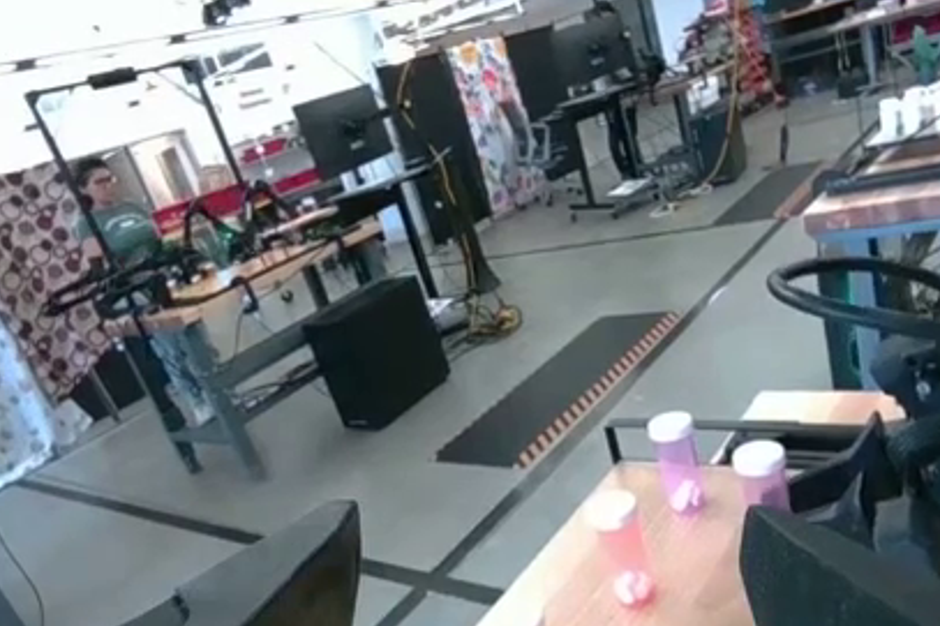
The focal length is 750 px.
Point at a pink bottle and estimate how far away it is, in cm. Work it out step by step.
Location: (670, 426)
Edge pixels: (668, 415), (684, 513)
Size in pixels = sqrt((684 - 668)**2 + (513 - 415)**2) = 99 px
Physical size ~ 6.5 cm
Depth = focal length * physical size / size in pixels = 750 * 6.5 / 99 = 49.2 cm
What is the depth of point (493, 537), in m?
2.417
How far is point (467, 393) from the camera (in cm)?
366.2
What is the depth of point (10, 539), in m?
3.605
